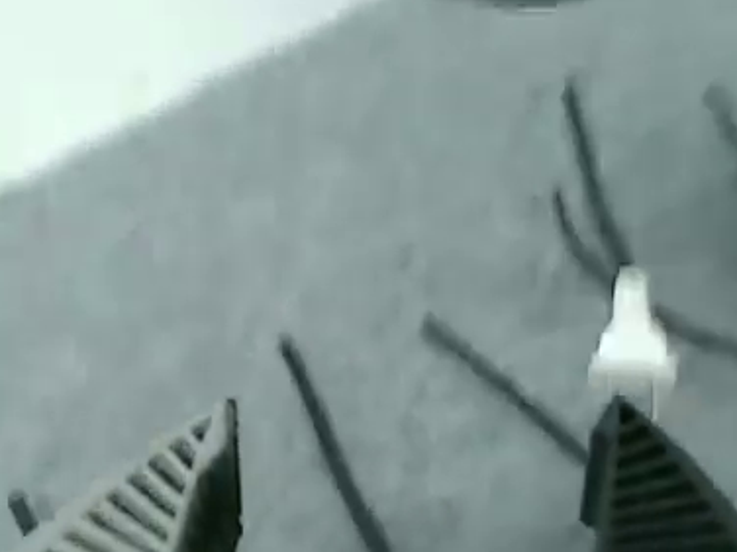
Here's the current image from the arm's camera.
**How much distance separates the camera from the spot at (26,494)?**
Roughly 0.287 m.

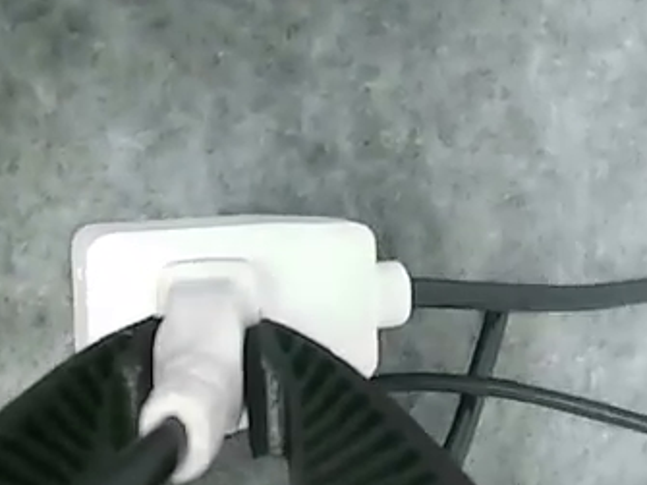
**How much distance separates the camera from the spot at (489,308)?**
Roughly 0.171 m.

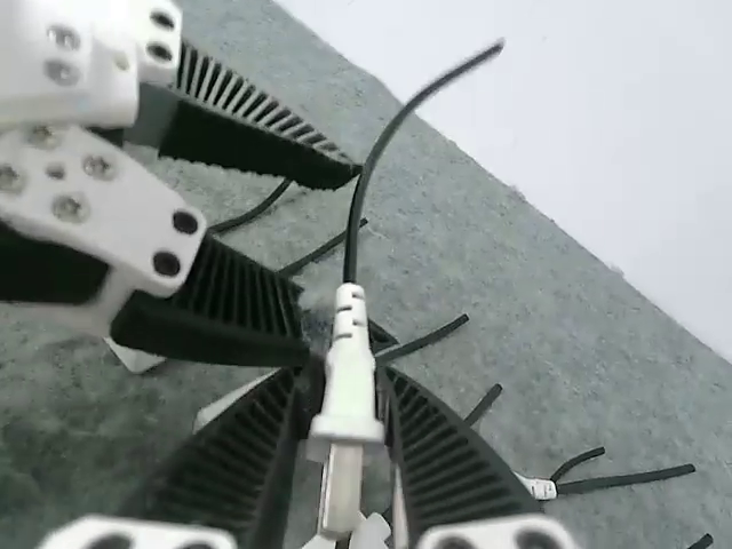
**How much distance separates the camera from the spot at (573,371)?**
Roughly 0.372 m.

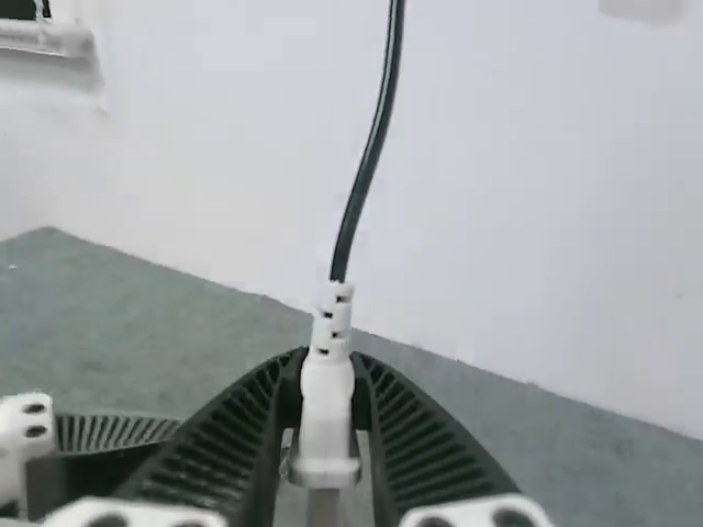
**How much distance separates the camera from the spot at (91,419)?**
Roughly 0.163 m.

